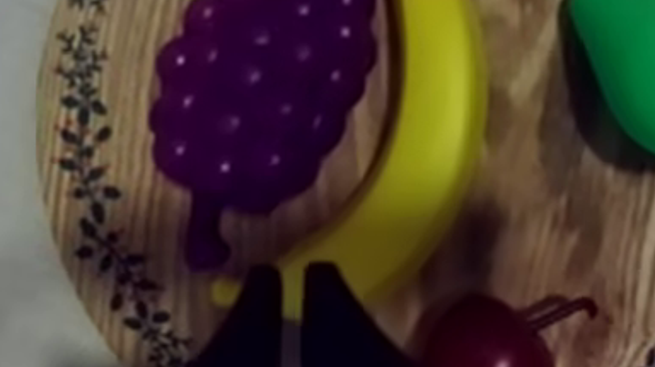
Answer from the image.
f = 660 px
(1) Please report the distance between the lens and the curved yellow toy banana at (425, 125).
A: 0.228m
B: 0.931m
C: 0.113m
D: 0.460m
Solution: A
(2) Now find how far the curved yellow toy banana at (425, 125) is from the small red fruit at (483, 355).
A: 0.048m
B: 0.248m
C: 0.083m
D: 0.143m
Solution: C
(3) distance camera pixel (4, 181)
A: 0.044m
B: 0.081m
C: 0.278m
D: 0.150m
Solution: C
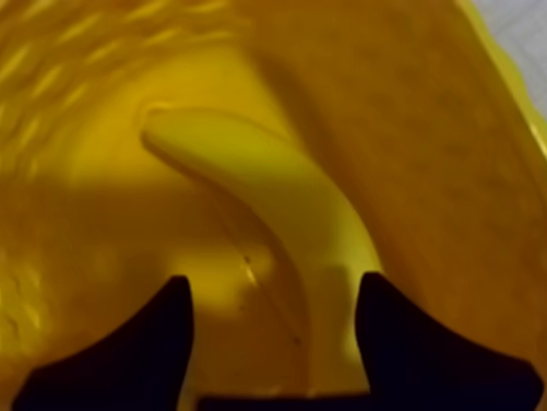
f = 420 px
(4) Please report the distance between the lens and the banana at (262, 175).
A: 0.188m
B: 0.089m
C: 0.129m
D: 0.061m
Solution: A
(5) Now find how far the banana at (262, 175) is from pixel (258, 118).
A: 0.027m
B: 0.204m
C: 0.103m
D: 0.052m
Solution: A
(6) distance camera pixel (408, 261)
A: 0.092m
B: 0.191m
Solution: B
